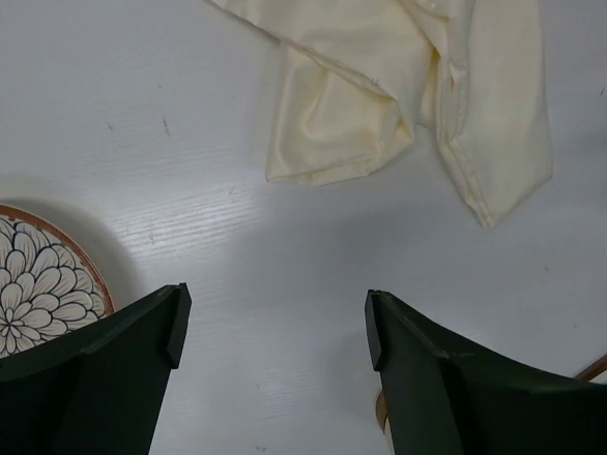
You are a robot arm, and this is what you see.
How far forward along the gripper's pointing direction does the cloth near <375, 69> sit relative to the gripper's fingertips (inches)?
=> 8.7
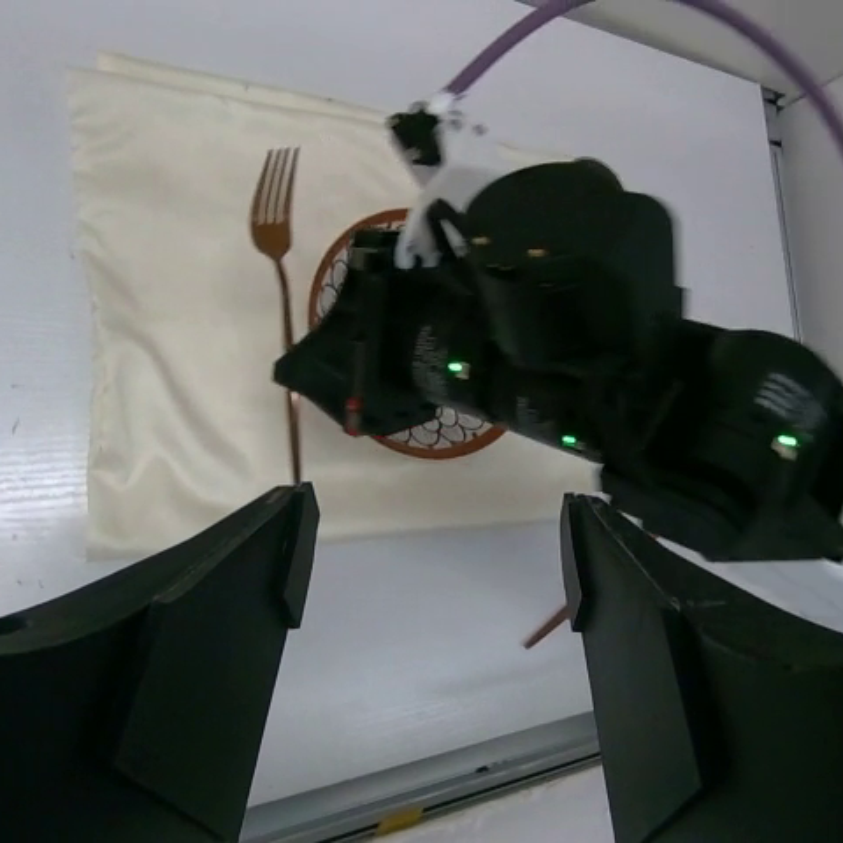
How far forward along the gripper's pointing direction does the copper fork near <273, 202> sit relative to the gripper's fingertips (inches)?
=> 15.3
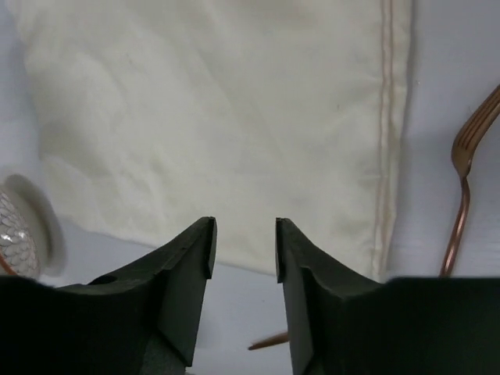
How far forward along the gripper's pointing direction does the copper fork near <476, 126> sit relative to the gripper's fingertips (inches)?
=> 2.9
